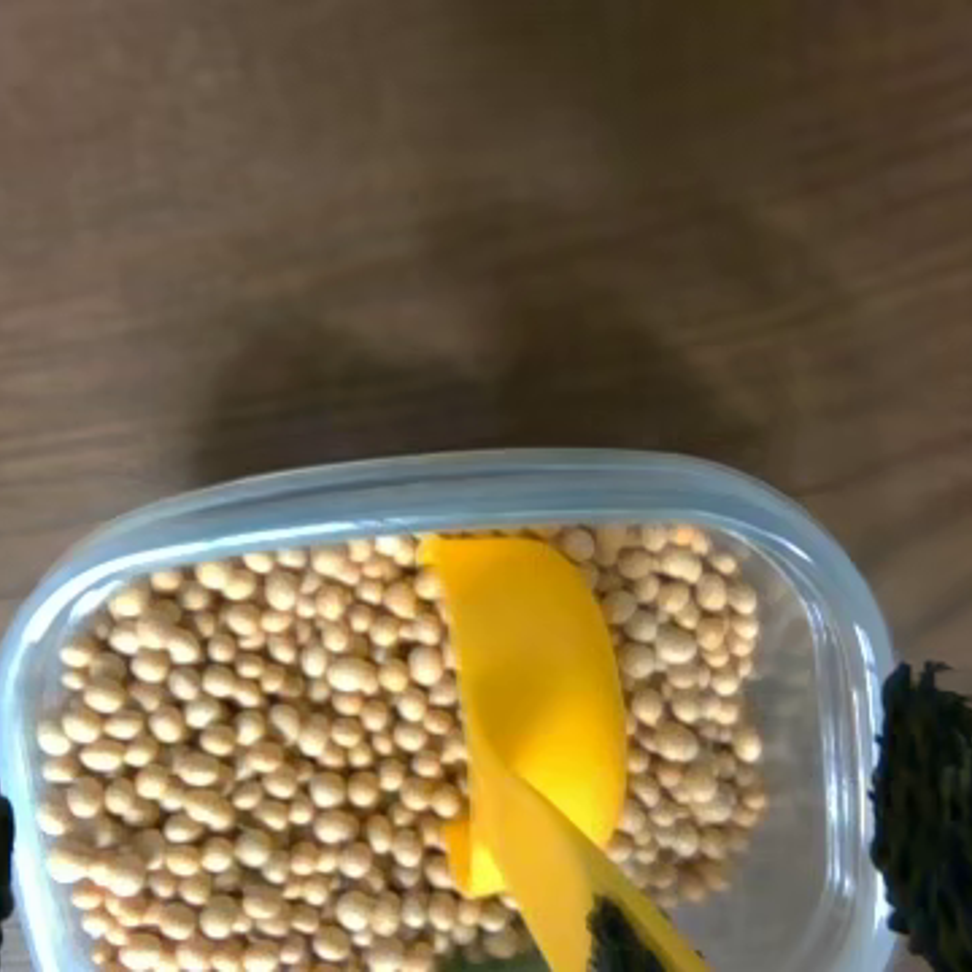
**Relative to the gripper, is the bowl seen at 800,913 on the left?**
No.

**am i left of the yellow scoop seen at 535,662**
Yes.

**Estimate how far from the lens the yellow scoop seen at 535,662 is. [millimetres]**
159 mm.

**What vertical correction in the tool frame aligns the tool tip with the bowl seen at 800,913? [millimetres]**
73 mm down.

**How far forward is the bowl seen at 800,913, measured from the fingertips along where the gripper points? [millimetres]**
46 mm.

